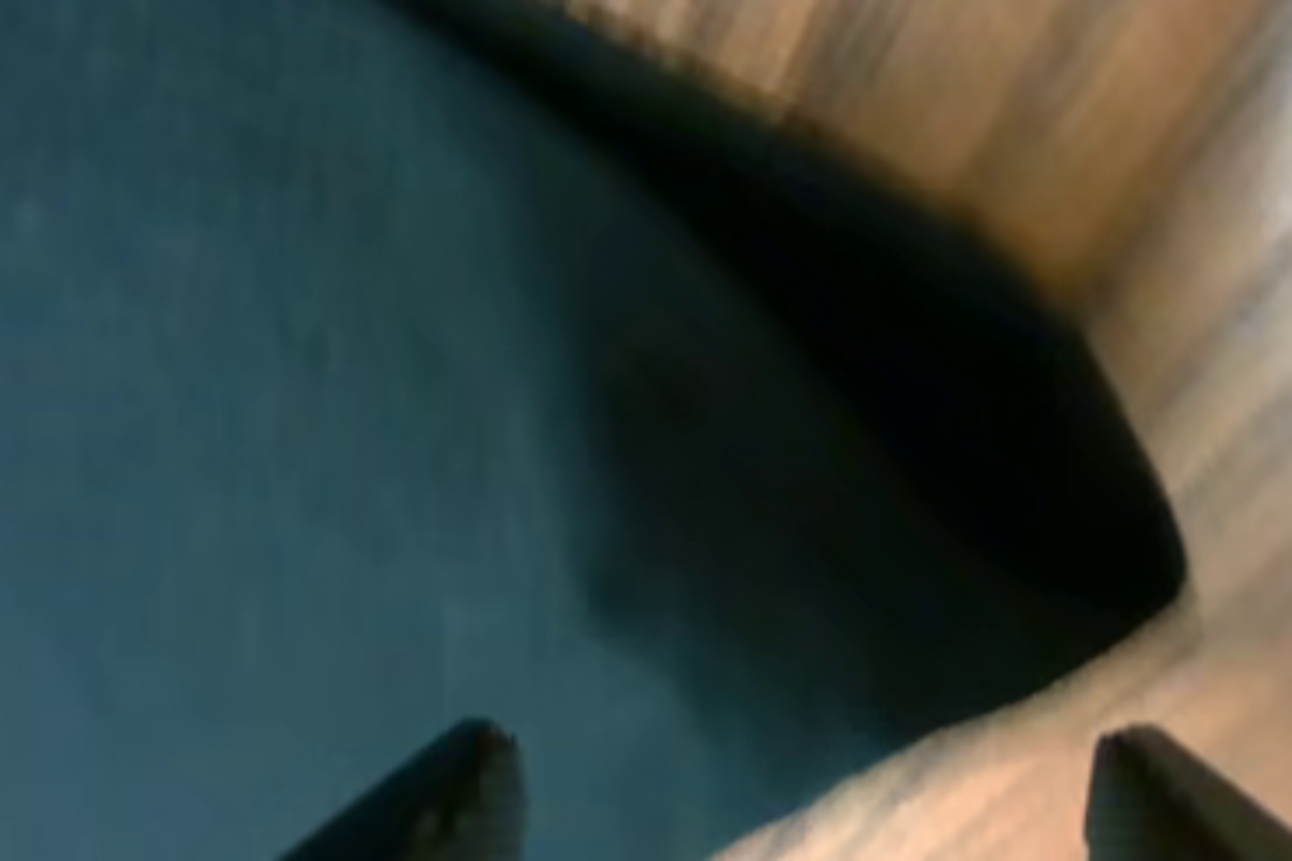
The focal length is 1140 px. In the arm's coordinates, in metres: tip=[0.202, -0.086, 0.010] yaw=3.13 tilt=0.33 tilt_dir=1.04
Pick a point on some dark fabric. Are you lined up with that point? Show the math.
Dark fabric: at (278, 425)
Where the gripper would land: (836, 597)
Gap right in the picture ≈ -0.055 m
Gap up in the picture ≈ 0.012 m
Picture right, in the arm's axes = (cos(yaw), sin(yaw)) = (cos(3.13), sin(3.13)) = (-1.000, 0.012)
Picture up, in the arm's axes = (-sin(yaw), cos(yaw)) = (-0.012, -1.000)
Move = gap right × picture right + gap up × picture up = -0.055 × (-1.000, 0.012) + 0.012 × (-0.012, -1.000) = (0.055, -0.013) m
New position = tip + move = (0.202, -0.086) + (0.055, -0.013) = (0.257, -0.099) m
Length of the move = √(0.055² + (-0.013)²) = 0.057 m
Lined up (within 0.02 m)? 0.057 ≥ 0.02, so no
